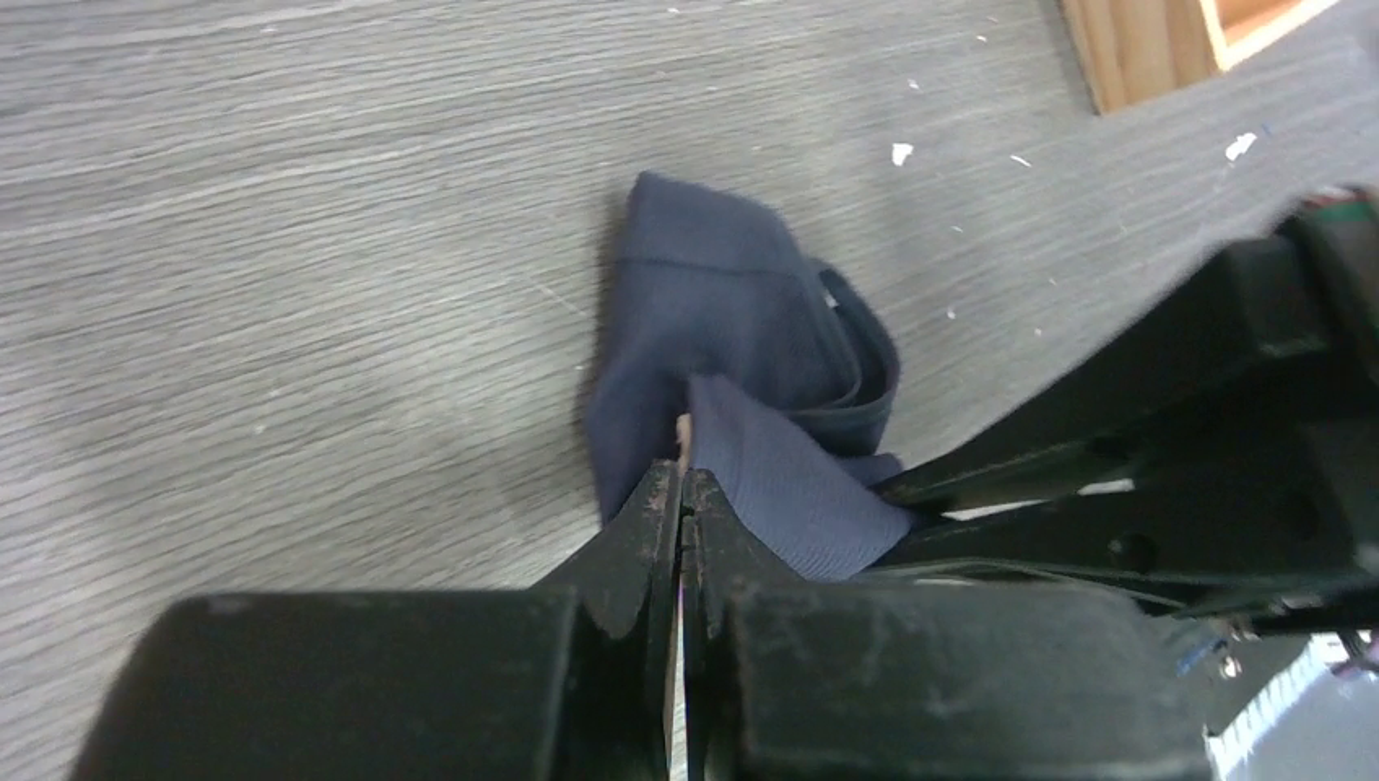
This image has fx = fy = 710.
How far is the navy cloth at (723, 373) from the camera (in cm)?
21.8
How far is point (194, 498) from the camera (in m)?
0.161
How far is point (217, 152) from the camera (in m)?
0.164
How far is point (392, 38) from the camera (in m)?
0.181
